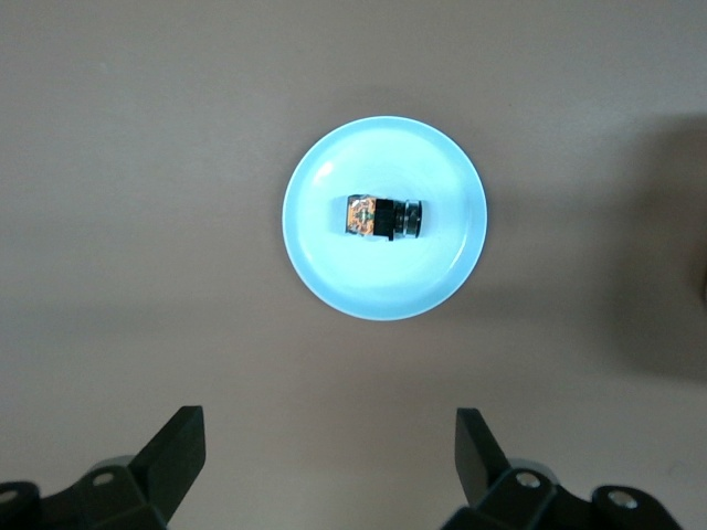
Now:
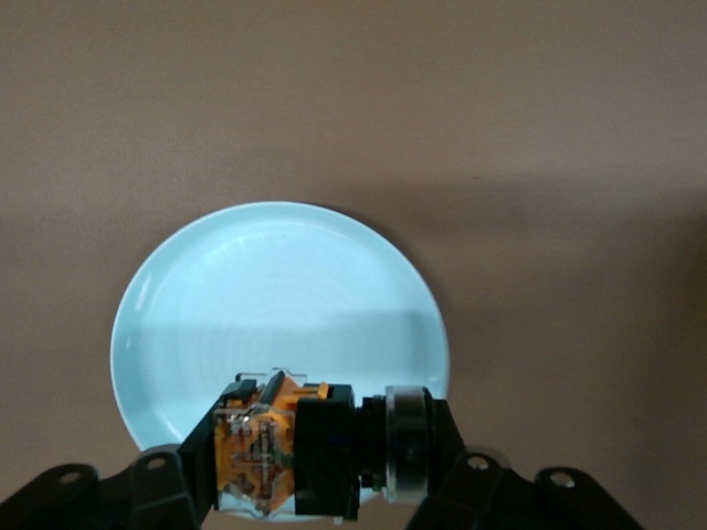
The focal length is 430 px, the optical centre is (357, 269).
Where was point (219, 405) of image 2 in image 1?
on the gripper
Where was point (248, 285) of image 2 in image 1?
[364, 169]
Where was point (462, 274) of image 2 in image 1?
[497, 168]
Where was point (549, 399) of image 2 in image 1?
[551, 254]
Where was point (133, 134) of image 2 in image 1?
[300, 74]
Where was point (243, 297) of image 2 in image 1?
[361, 177]
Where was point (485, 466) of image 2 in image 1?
on the gripper
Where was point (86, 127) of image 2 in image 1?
[273, 69]
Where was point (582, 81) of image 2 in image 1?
[581, 43]
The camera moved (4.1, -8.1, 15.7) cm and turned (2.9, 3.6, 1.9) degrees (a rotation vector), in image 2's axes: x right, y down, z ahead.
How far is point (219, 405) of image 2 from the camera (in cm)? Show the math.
In image 1: it moves with the camera, so can't triangulate
Depth by eye ≈ 13.2 cm
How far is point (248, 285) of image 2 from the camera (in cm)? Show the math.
In image 1: (364, 169)
Lens distortion: small
Corrected for the turn = (364, 169) rotated by (-2.9, -3.6, -1.9) degrees = (334, 192)
Parallax in y = 192 - 285 = -93 px
Pixels from centre = 192 - 269 = -77 px
Depth = (focal length · move down - pixels from centre · move ahead) / parallax = (430 · (-8.1) - (-77) · 15.7) / (-93) = (-3483 - (-1208.9)) / (-93) = -2274.1 / (-93) = 24.5 cm
